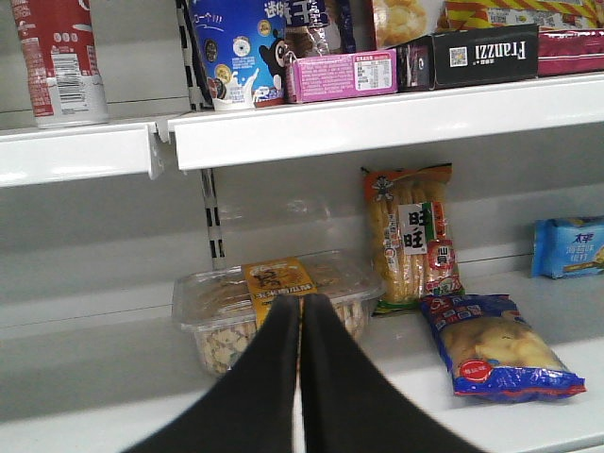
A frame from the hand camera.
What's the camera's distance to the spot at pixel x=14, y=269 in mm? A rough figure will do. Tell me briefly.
That's 659 millimeters.
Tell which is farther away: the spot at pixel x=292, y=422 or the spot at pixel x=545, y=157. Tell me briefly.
That would be the spot at pixel x=545, y=157.
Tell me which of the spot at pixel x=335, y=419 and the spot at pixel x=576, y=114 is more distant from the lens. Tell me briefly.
The more distant is the spot at pixel x=576, y=114.
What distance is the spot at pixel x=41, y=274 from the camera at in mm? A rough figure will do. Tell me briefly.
I'd estimate 665 millimeters.
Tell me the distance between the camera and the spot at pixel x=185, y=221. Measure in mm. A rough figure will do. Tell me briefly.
It's about 671 millimeters away.
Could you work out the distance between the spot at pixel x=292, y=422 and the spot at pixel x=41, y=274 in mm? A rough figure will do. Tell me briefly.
It comes to 706 millimeters.
